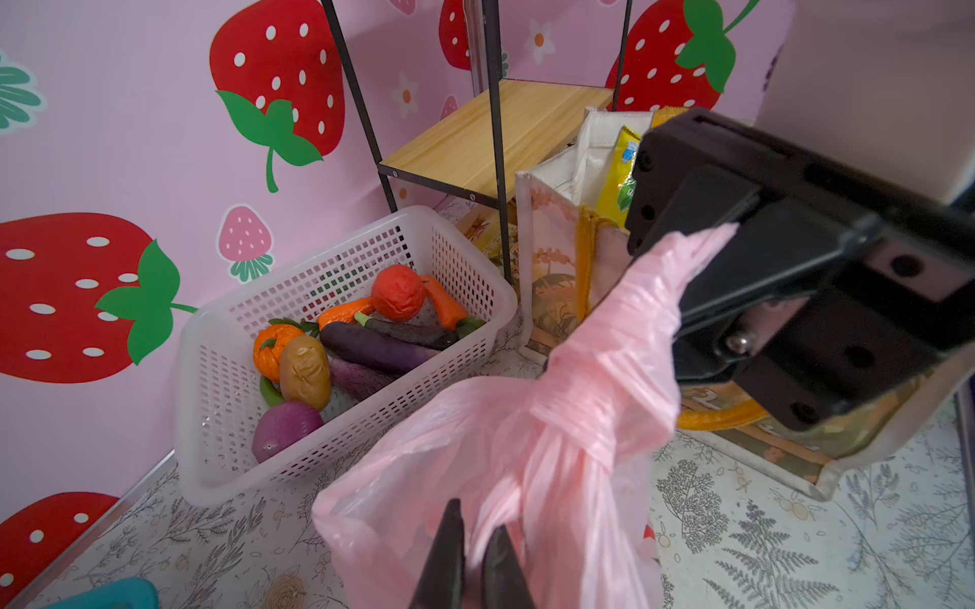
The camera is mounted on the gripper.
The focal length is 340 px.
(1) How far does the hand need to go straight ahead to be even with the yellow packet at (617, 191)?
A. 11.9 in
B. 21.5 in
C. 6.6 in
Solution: A. 11.9 in
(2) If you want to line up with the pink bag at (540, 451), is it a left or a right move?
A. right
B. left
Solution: A. right
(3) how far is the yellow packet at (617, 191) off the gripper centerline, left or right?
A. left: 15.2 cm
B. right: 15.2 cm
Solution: B. right: 15.2 cm
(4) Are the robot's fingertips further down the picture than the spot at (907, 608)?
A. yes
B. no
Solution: B. no
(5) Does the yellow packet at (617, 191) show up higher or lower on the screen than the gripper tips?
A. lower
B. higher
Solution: B. higher
